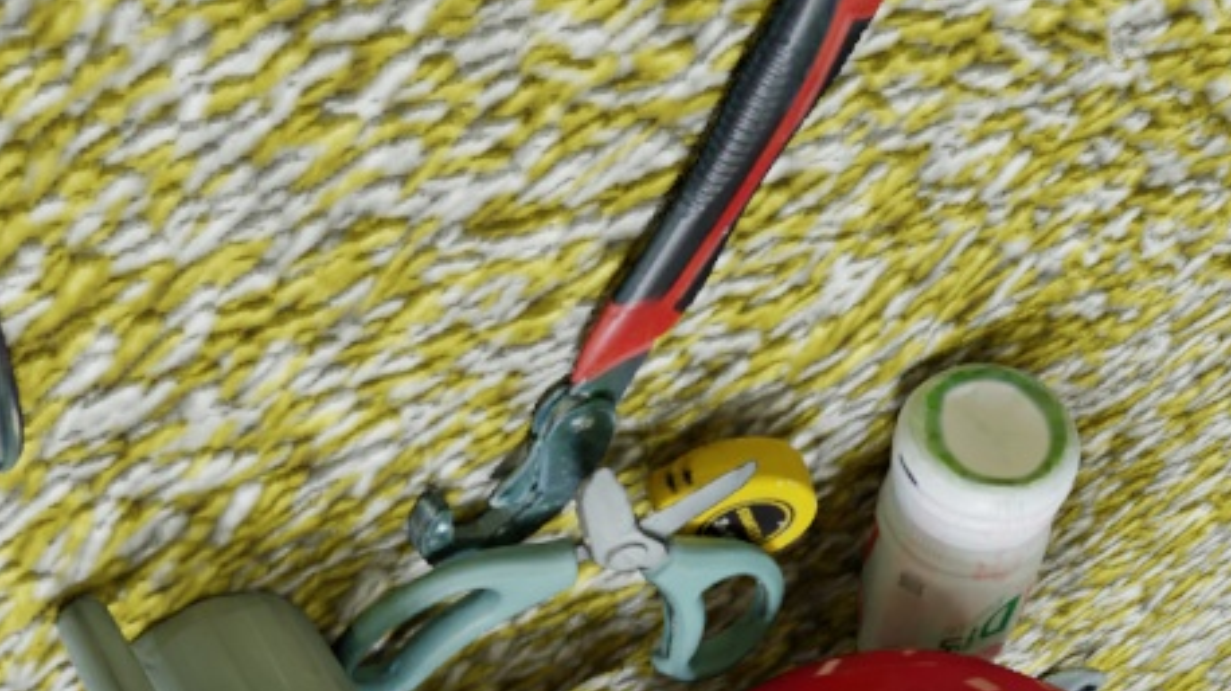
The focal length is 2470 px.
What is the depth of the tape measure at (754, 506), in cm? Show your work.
Edge pixels: (644, 474), (816, 516)
Real size ≈ 6.2 cm
Size in the image = √((816 - 644)² + (516 - 474)²) = 177 px
Depth = focal length · real size / size in the image = 2470 · 6.2 / 177 = 86.5 cm
